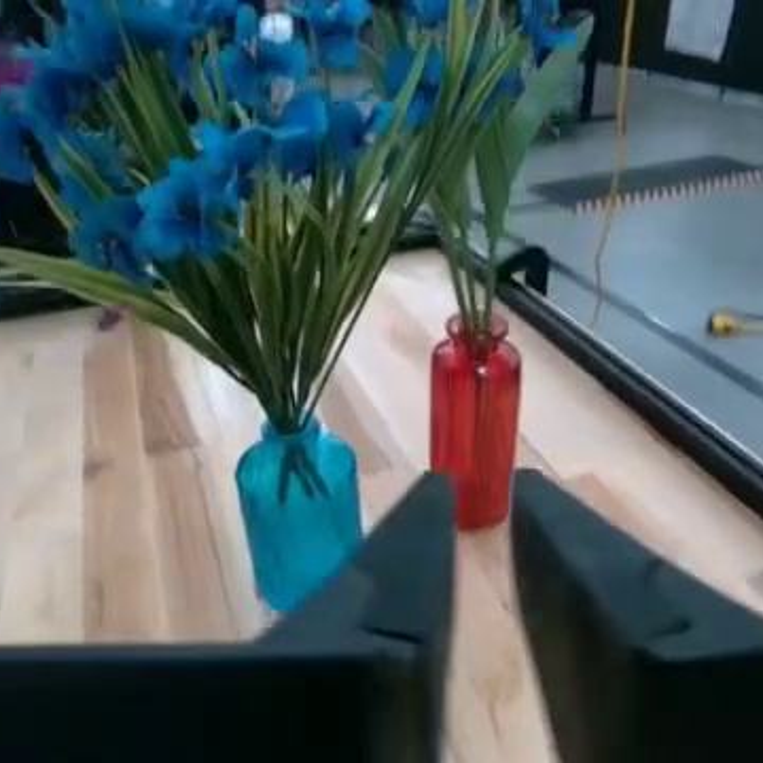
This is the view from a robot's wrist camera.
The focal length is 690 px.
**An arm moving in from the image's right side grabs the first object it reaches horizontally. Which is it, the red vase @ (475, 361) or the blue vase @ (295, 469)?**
The red vase

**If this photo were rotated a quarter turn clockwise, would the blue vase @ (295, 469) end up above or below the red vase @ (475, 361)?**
Above

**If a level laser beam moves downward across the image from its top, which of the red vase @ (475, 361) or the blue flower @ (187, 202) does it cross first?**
The blue flower

